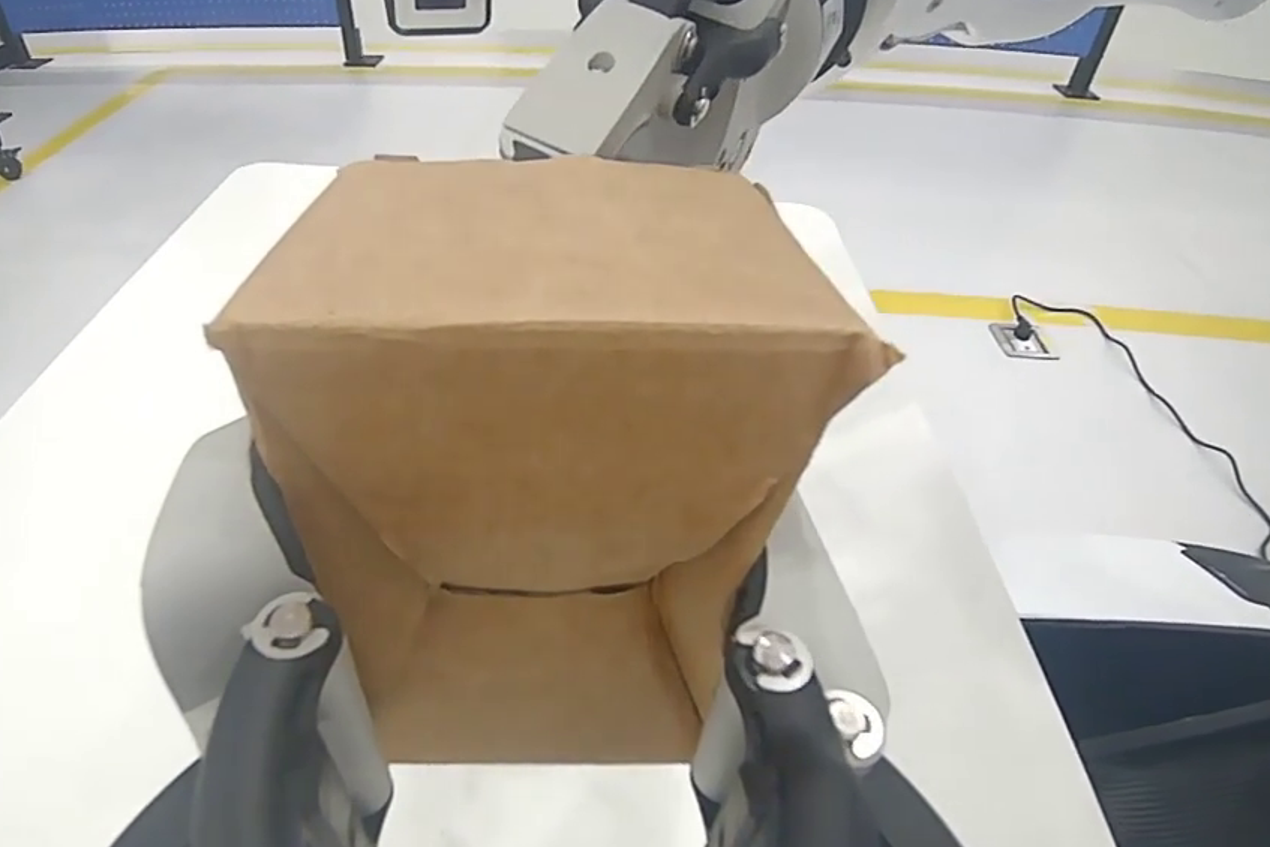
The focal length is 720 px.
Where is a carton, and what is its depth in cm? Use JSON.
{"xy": [542, 378], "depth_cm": 8.2}
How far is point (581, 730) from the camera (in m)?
0.121
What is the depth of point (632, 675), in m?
0.118
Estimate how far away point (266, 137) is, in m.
2.393
